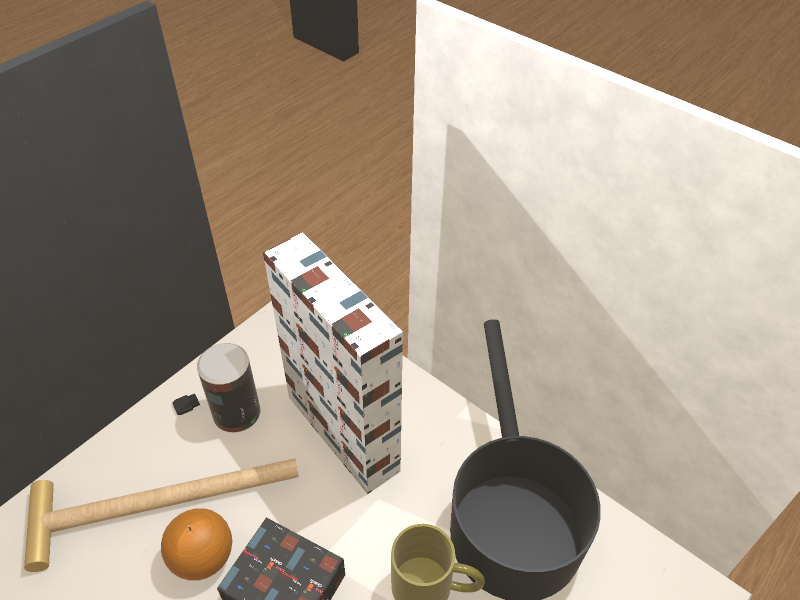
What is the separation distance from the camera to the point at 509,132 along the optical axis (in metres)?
1.14

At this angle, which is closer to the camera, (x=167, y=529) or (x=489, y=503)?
(x=167, y=529)

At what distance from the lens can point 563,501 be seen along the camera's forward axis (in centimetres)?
96.0

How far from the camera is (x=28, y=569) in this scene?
888mm

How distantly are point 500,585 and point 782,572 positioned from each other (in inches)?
51.29

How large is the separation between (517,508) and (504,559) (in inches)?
2.78

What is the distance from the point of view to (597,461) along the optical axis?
4.887 ft

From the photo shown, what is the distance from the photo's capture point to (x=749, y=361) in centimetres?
108.7

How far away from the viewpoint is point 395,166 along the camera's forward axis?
2855 mm

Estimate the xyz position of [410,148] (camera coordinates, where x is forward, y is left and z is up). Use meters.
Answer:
(2.931, -0.041, 0.595)

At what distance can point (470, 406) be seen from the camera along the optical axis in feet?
3.48

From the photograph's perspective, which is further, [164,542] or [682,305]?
[682,305]

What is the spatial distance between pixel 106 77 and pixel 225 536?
641 millimetres

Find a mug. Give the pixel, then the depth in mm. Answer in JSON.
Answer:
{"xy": [427, 564], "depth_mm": 903}

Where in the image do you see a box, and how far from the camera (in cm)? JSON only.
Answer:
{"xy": [338, 359], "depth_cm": 81.0}

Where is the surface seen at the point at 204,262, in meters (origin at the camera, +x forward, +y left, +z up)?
(1.387, 0.363, 0.070)

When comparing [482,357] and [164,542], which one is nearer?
[164,542]

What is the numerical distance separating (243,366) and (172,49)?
2.88 meters

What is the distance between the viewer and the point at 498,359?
0.97 meters
